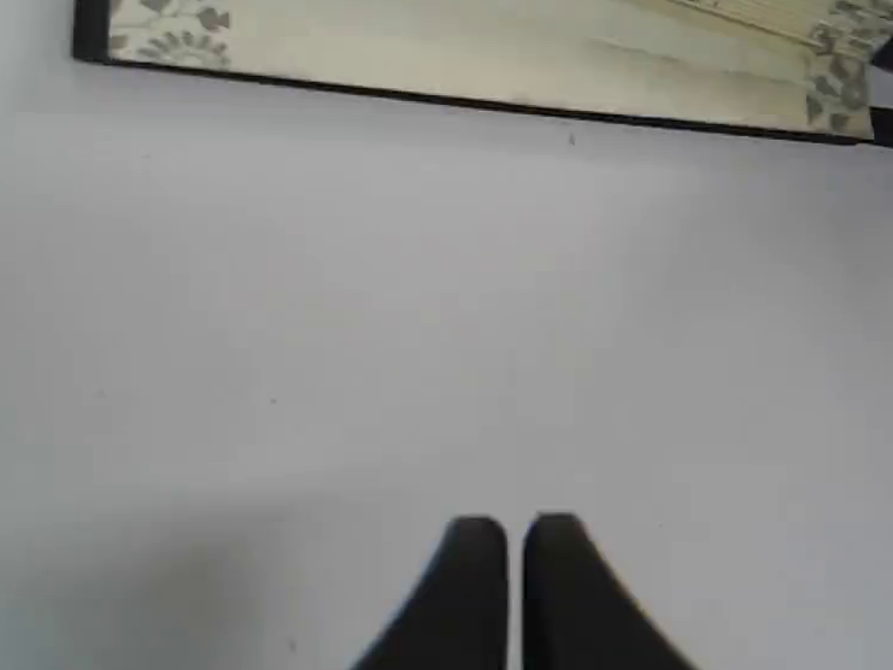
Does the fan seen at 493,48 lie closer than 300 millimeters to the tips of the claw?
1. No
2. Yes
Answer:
2
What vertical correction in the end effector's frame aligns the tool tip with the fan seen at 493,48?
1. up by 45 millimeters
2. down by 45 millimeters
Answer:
1
